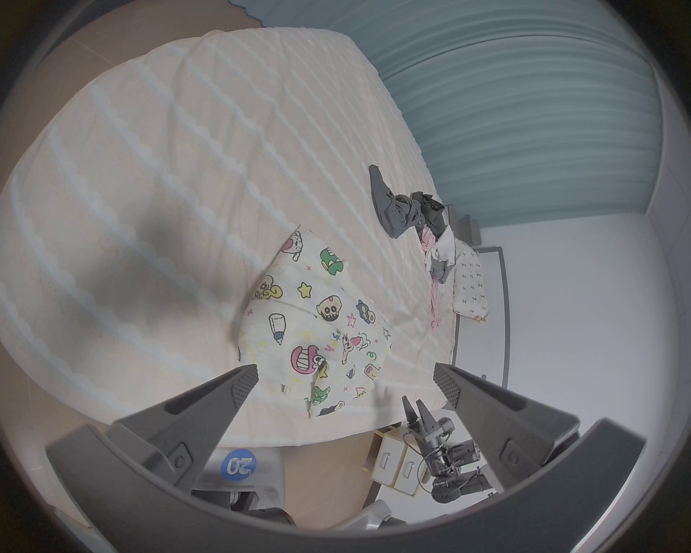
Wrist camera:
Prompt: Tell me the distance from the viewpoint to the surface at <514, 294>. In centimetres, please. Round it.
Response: 123 centimetres

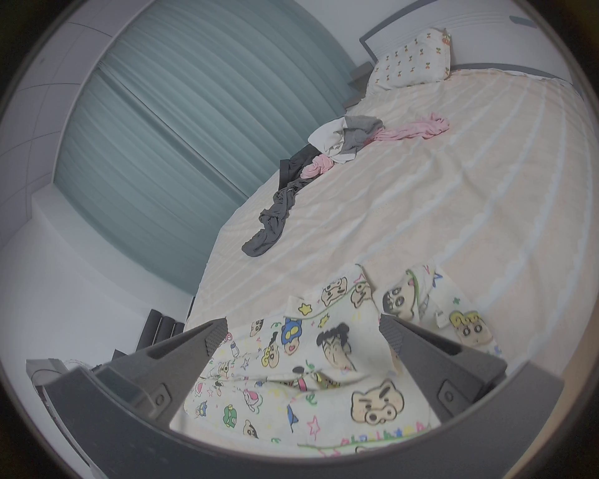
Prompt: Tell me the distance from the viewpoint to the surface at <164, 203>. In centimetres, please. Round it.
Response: 135 centimetres

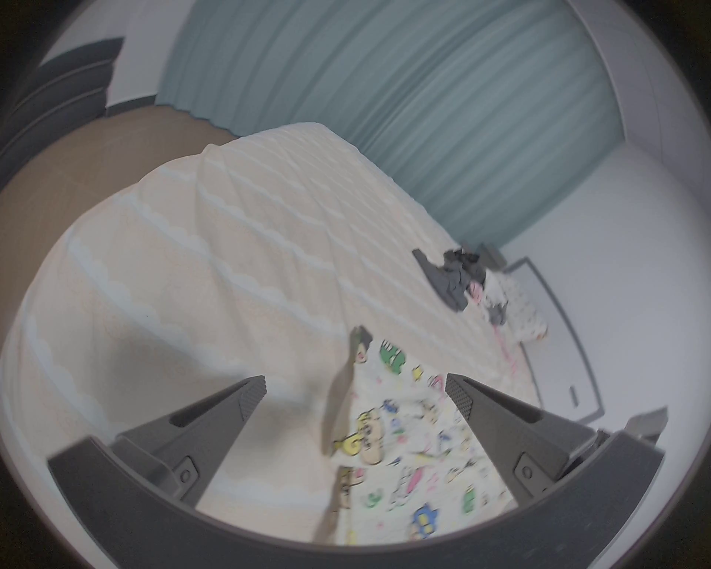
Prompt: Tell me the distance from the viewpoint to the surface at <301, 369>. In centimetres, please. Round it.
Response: 16 centimetres

